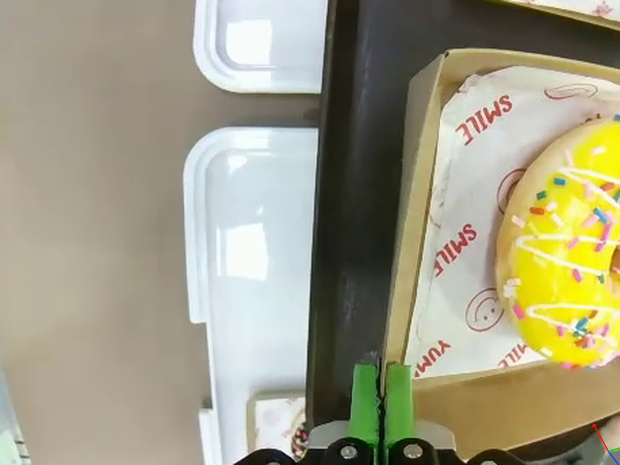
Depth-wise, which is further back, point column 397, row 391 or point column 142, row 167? point column 142, row 167
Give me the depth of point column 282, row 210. 18 inches
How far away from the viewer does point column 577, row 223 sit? 5 inches
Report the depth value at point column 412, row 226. 6 inches
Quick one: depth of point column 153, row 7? 16 inches
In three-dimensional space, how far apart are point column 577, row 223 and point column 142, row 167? 15 inches
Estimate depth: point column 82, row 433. 19 inches
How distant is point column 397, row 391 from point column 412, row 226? 2 inches
